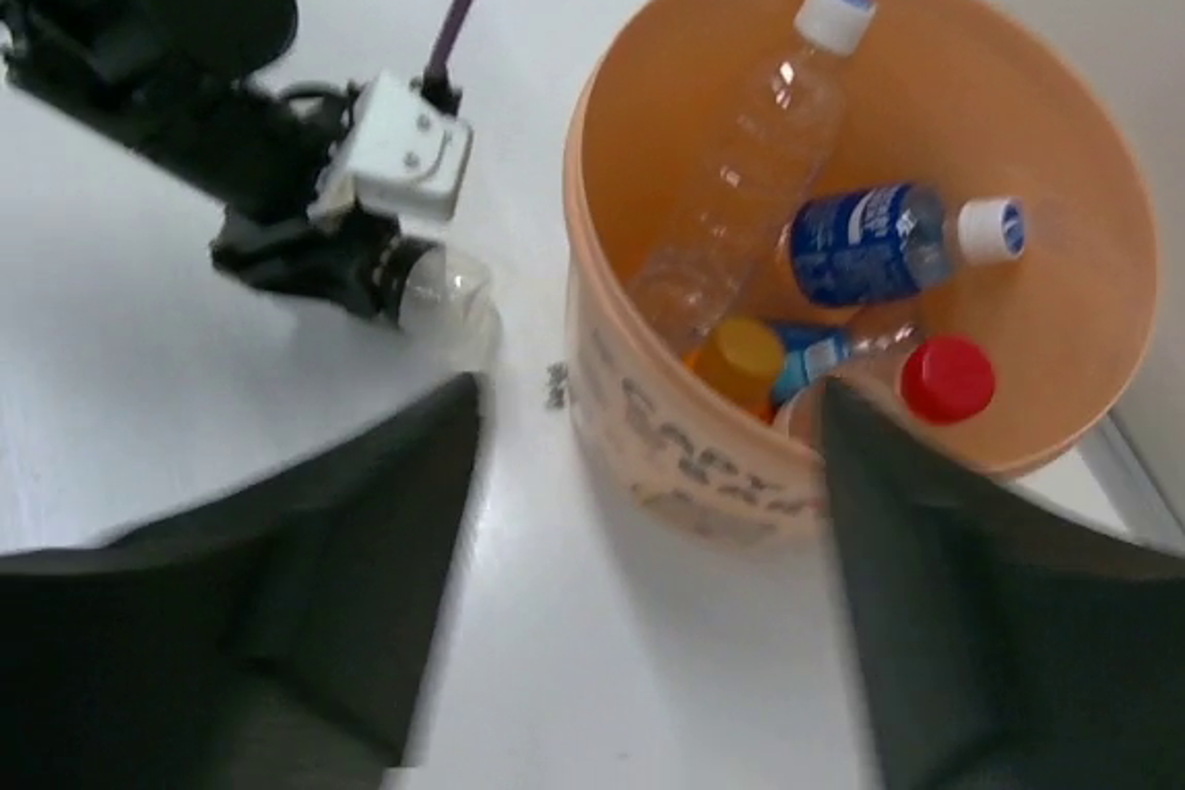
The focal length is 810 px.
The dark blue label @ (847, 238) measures 6.4 cm across.
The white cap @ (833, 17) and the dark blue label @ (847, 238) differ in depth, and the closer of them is the white cap.
